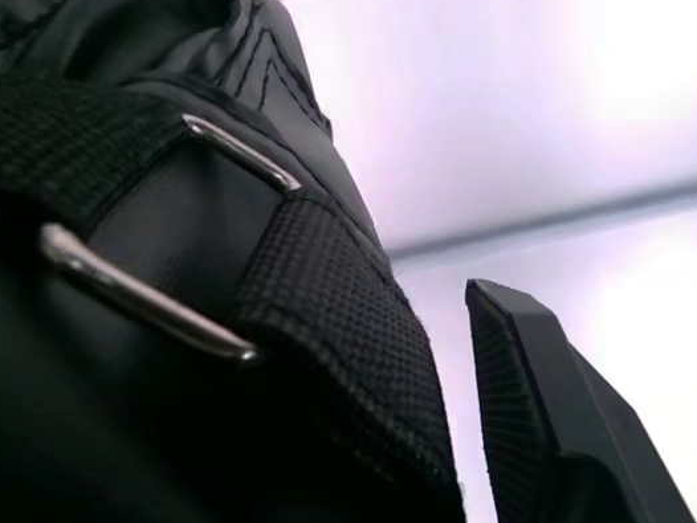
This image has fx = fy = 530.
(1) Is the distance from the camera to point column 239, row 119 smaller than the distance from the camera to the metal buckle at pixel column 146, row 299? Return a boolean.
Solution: false
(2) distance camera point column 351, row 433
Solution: 6.1 centimeters
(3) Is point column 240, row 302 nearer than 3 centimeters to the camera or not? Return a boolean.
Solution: false
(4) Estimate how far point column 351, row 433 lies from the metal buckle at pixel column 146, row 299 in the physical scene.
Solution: 2.8 centimeters
